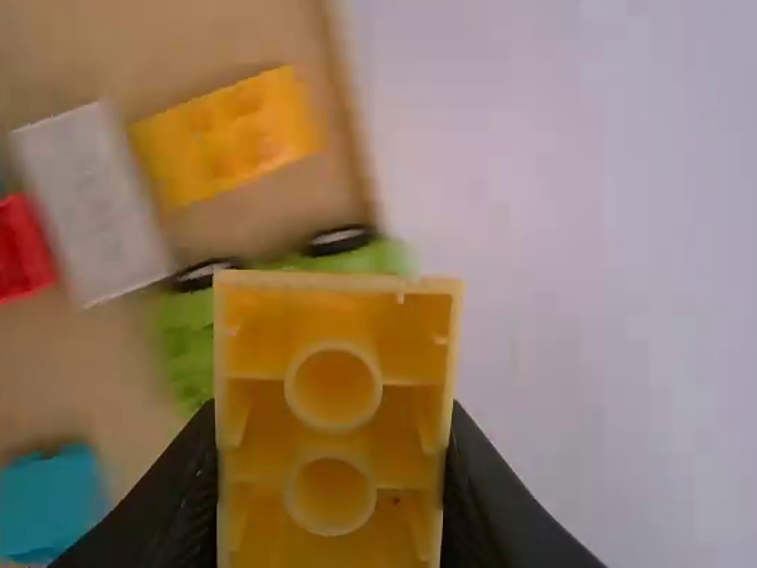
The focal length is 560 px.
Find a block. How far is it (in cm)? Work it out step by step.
Location: (336, 363)
Edges: (217, 419), (449, 419)
Apparent size = 449 - 217 = 232 px
Real size ≈ 3.3 cm
Distance from the camera = focal length · real size / apparent size = 560 · 3.3 / 232 = 8.0 cm
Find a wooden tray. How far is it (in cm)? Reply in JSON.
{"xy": [144, 16], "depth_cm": 19.2}
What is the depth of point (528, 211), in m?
0.232
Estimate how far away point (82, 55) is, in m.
0.191
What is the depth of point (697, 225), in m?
0.247
